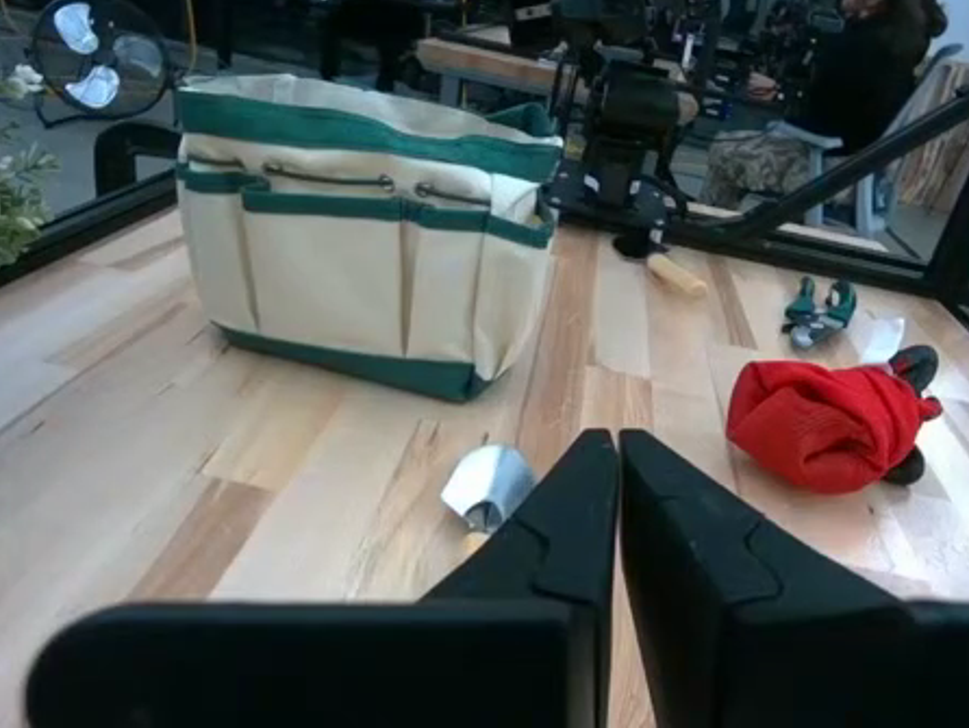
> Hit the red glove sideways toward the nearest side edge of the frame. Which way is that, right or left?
right
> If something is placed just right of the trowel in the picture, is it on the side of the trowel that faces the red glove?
yes
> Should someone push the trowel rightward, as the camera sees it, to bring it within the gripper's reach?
yes
